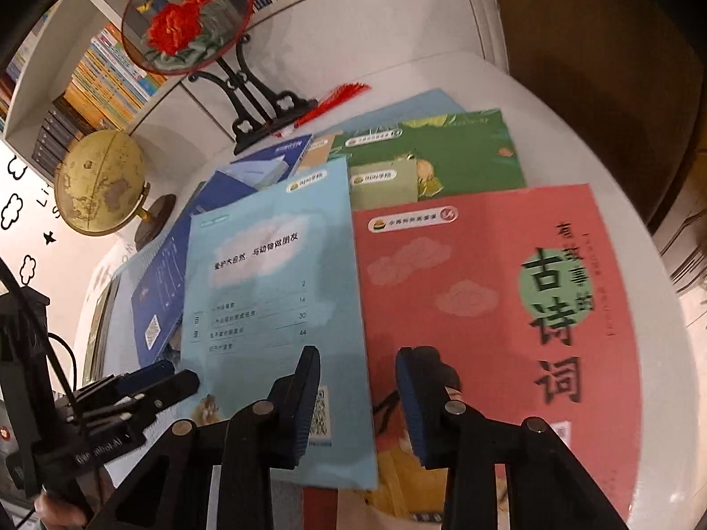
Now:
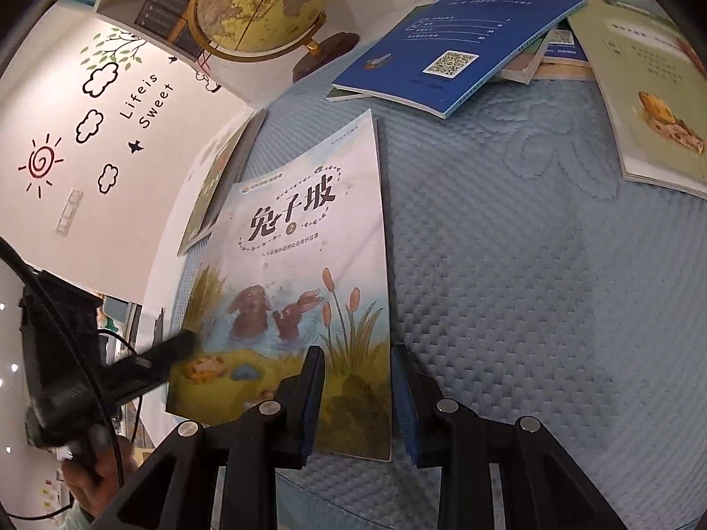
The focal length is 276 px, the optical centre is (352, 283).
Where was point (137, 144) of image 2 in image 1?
[50, 235]
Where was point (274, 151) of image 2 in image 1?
[117, 334]
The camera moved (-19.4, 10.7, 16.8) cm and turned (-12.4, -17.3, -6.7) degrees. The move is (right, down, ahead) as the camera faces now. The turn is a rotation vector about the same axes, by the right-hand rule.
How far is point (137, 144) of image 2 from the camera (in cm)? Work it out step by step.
Match in image 1: (50, 235)
Lens distortion: too large to triangulate
Depth ≈ 114.4 cm
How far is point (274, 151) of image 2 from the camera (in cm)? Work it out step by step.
Match in image 1: (117, 334)
Lens distortion: too large to triangulate
Depth ≈ 27.2 cm
